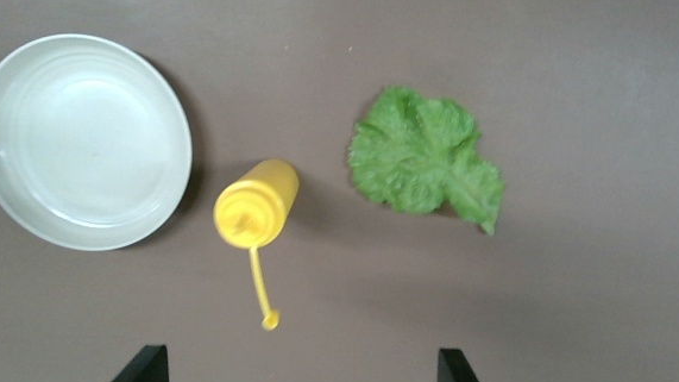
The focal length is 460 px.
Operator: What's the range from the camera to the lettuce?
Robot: 42.8 centimeters
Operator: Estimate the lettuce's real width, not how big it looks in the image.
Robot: 14.5 centimeters
